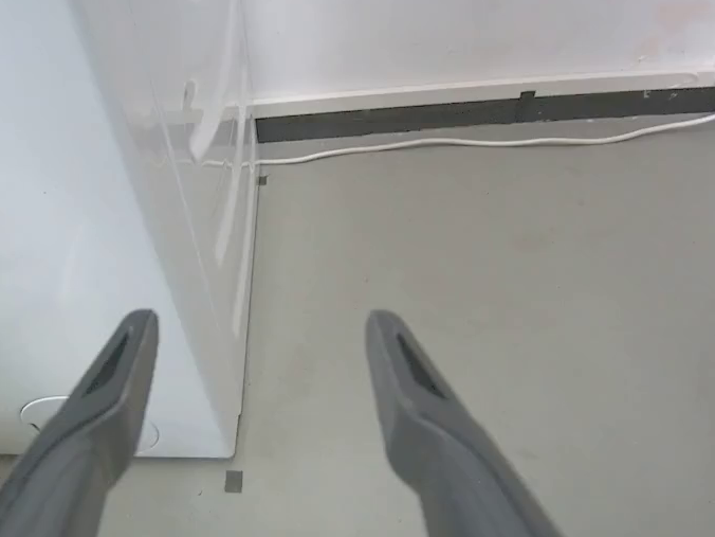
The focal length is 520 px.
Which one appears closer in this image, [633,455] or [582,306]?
[633,455]

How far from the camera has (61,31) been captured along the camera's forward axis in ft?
0.64

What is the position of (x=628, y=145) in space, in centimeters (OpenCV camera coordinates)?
(36.7, -16.5, 82.6)

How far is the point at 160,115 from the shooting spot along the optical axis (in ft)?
0.92

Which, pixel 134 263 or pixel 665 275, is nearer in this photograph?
pixel 134 263

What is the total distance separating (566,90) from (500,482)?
82.1 cm

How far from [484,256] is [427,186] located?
5.54 inches

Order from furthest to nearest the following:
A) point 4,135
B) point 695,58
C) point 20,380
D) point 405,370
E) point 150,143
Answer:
point 695,58
point 20,380
point 150,143
point 4,135
point 405,370

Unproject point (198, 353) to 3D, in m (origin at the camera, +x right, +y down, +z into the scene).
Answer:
(-0.108, 0.056, 0.342)

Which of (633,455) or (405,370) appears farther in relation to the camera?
(633,455)

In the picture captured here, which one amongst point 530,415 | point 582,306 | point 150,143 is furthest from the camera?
point 582,306

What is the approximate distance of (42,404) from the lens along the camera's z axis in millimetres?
358

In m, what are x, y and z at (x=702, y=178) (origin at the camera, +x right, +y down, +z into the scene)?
(0.439, -0.111, 0.779)

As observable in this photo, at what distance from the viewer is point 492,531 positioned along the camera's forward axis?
0.07 meters

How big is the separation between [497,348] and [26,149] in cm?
49.5

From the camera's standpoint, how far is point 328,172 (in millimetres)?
785

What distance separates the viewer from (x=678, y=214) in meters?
0.73

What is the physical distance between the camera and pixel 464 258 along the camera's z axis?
0.68m

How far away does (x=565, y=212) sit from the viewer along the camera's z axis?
2.403 feet

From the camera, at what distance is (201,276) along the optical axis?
0.36 meters

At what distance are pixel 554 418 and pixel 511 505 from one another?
0.51 m

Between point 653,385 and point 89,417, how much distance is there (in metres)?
0.60

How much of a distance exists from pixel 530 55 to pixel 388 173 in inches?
9.05
